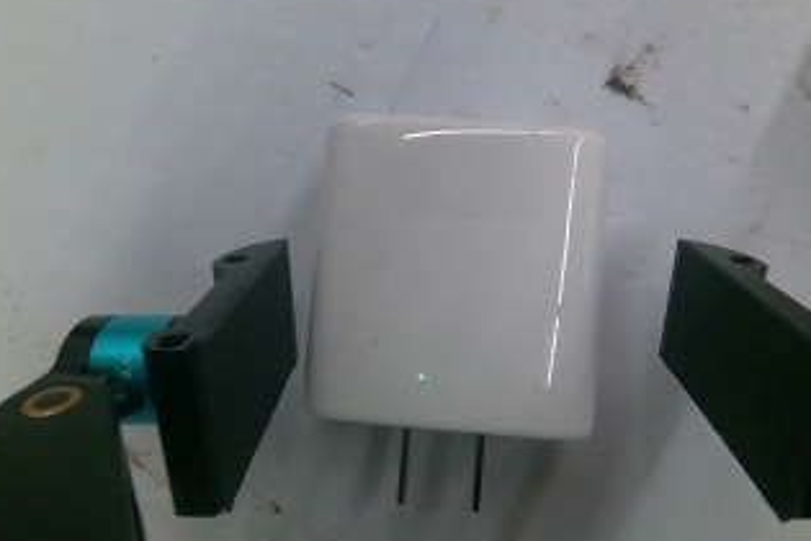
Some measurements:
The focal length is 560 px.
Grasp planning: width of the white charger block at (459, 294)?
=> 4 cm
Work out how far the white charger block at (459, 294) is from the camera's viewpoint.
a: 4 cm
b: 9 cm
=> b
